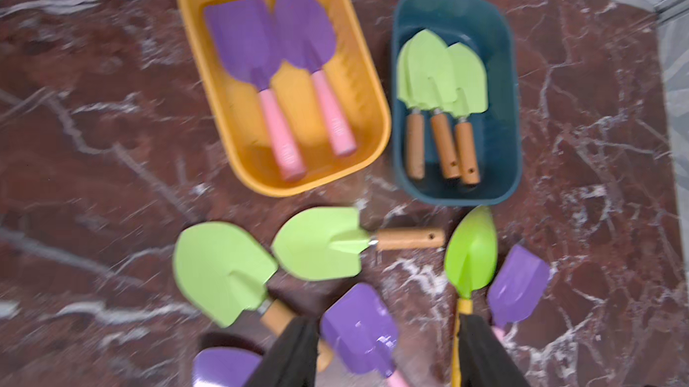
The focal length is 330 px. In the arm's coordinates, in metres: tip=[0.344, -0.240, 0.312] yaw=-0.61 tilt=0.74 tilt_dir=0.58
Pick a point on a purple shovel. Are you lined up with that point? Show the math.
Purple shovel: pixel (241, 26)
Where the gripper would land if it went straight down: (300, 249)
Gap right in the image ≈ -0.078 m
Gap up in the image ≈ 0.230 m
Image right, in the arm's axes = (cos(yaw), sin(yaw)) = (cos(-0.61), sin(-0.61)) = (0.820, -0.573)
Image up, in the arm's axes = (-sin(yaw), cos(yaw)) = (0.573, 0.820)
Move = gap right * image right + gap up * image up = -0.078 * (0.820, -0.573) + 0.230 * (0.573, 0.820) = (0.068, 0.233) m
Target = tip + move = (0.344, -0.240) + (0.068, 0.233) = (0.412, -0.007) m
Length of the move = sqrt(0.068^2 + 0.233^2) = 0.243 m
Lined up (within 0.02 m)? 0.243 >= 0.02, so no
